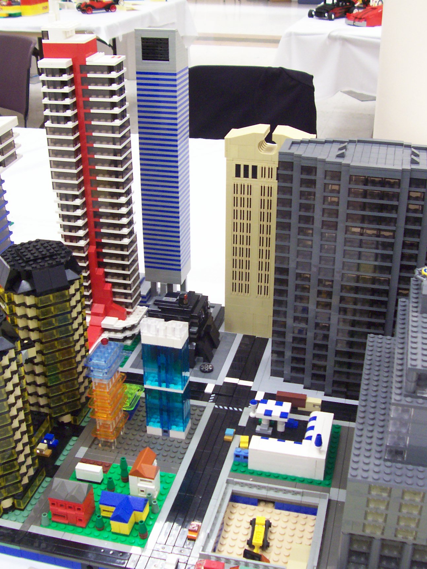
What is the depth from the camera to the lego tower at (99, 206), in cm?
86.9
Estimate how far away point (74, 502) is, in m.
0.64
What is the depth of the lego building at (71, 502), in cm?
64.8
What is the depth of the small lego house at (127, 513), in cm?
64.4
